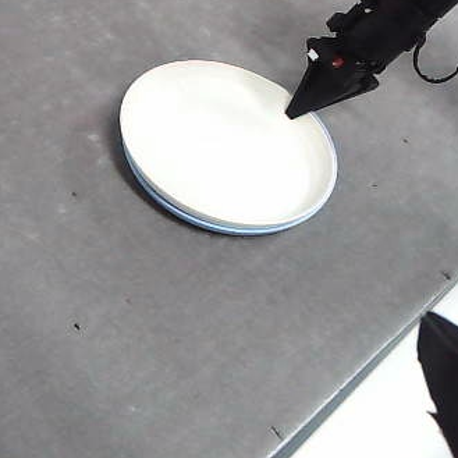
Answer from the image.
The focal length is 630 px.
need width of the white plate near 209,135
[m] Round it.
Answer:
0.21 m
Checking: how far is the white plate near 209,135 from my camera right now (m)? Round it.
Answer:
0.59 m
